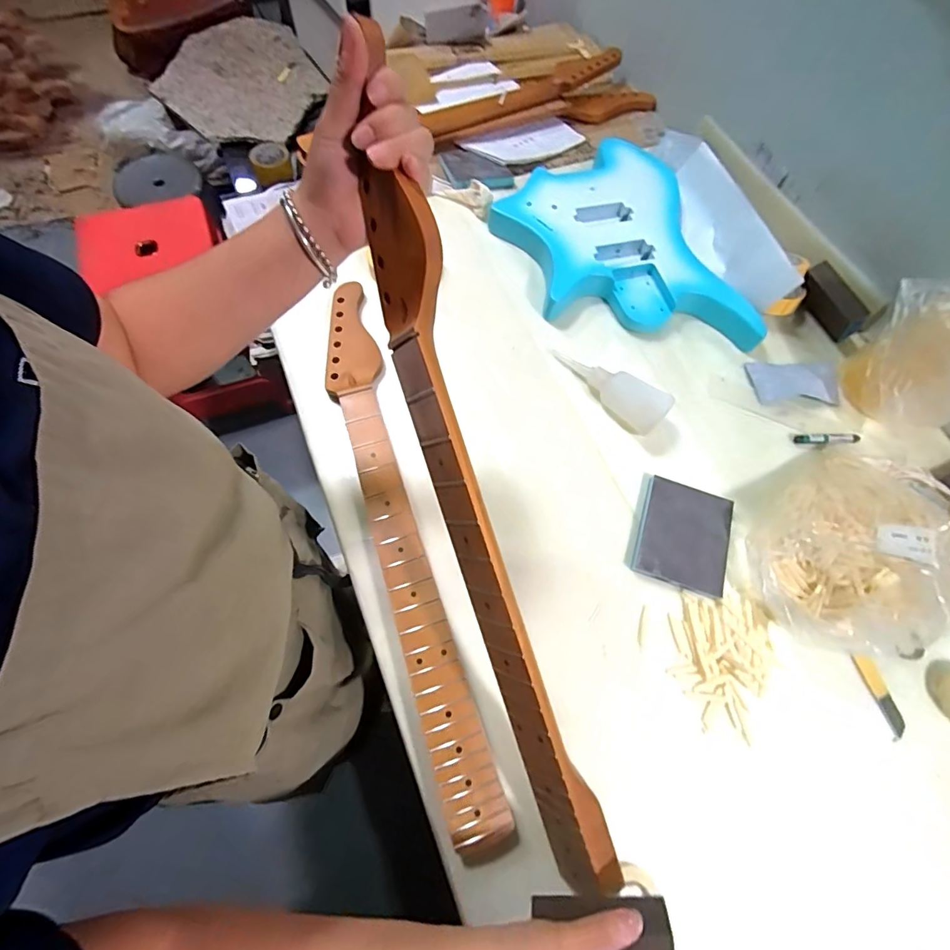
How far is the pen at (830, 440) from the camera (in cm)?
60.1
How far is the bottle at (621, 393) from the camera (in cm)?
59.4
